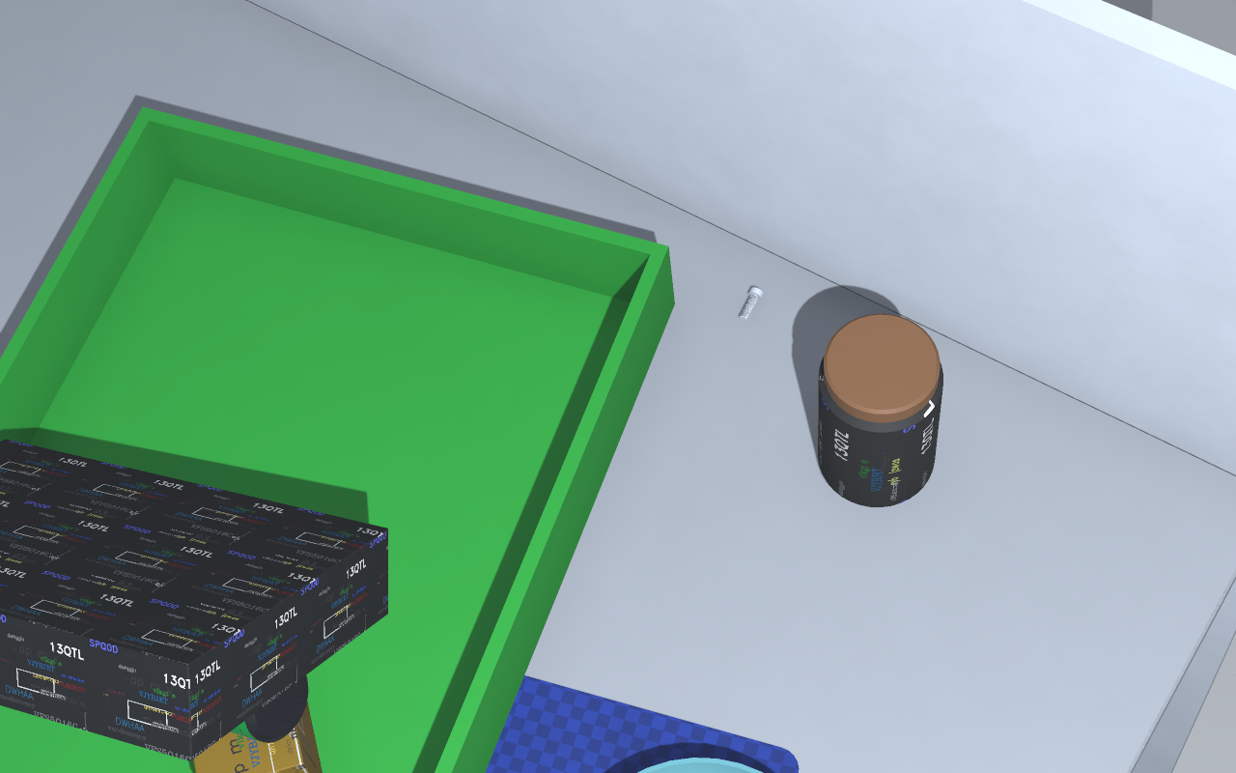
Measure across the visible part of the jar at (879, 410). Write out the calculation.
Actual size: about 7.5 cm
Endpoints: (818, 410), (940, 410)
Apparent size = 940 - 818 = 122 px
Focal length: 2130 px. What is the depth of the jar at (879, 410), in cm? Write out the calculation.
Distance from the camera = focal length * actual size / apparent size = 2130 * 7.5 / 122 = 130.9 cm
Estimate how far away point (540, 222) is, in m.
1.446
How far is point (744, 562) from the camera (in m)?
1.395
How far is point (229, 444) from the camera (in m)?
1.464
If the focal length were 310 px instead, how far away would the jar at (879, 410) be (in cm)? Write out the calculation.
Distance from the camera = focal length * actual size / apparent size = 310 * 7.5 / 122 = 19.1 cm
